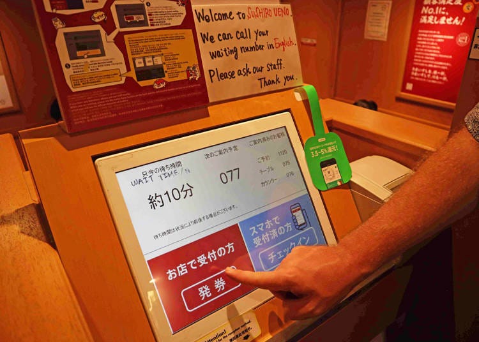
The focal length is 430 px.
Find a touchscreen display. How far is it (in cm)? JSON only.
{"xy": [217, 219], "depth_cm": 77.0}
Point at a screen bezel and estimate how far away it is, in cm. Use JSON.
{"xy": [131, 237], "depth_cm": 69.8}
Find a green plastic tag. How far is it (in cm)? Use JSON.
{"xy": [325, 150], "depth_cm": 91.0}
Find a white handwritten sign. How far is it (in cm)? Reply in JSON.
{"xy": [246, 48], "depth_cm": 85.6}
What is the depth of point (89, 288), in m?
0.660
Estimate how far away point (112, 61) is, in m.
0.696
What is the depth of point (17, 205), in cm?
72.0
